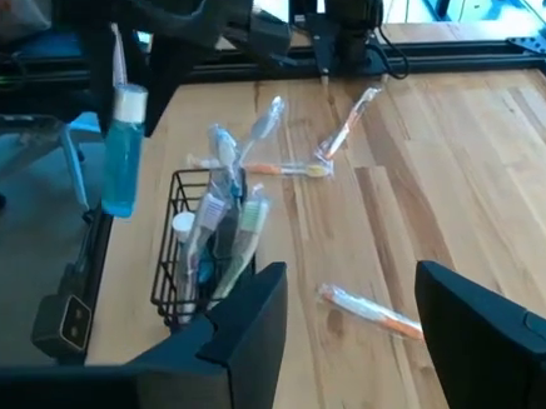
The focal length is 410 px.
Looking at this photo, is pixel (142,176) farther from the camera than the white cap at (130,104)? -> yes
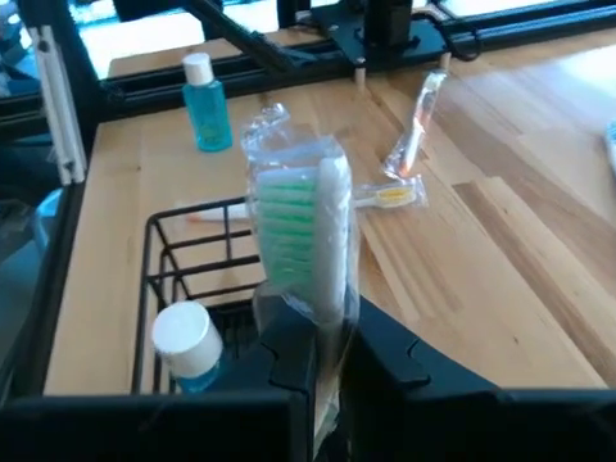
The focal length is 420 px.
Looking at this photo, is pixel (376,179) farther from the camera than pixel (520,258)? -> yes
